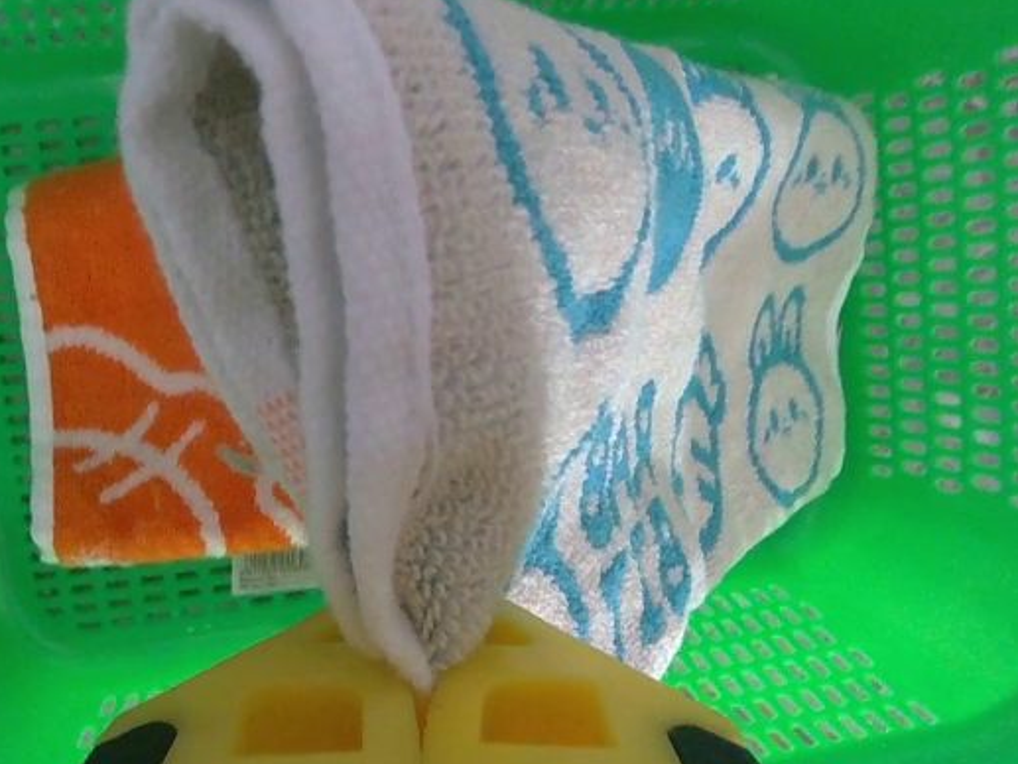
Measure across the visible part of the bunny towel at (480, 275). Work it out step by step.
Actual size ≈ 6.9 cm
Opposite edges: (432, 681), (513, 5)
Size in pixels = sqrt((513 - 432)^2 + (681 - 5)^2) = 681 px
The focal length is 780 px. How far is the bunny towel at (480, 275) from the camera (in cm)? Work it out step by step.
Distance from the camera = focal length * actual size / size in pixels = 780 * 6.9 / 681 = 7.9 cm
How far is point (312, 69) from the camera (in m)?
0.060
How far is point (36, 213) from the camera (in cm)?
22.7
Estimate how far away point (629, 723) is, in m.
0.063
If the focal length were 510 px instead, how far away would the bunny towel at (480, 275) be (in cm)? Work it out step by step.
Distance from the camera = focal length * actual size / size in pixels = 510 * 6.9 / 681 = 5.2 cm
